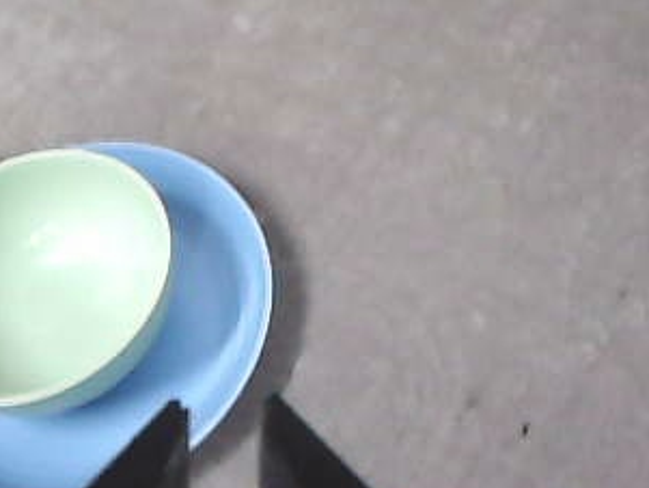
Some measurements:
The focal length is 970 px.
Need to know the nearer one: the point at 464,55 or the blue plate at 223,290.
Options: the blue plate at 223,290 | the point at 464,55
the blue plate at 223,290

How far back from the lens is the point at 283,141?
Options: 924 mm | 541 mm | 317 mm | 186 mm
541 mm

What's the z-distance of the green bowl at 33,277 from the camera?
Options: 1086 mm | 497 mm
497 mm

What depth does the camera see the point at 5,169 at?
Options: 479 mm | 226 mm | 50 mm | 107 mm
479 mm

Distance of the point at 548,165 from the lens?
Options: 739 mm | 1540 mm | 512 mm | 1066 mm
512 mm

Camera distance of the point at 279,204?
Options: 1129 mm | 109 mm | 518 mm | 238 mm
518 mm

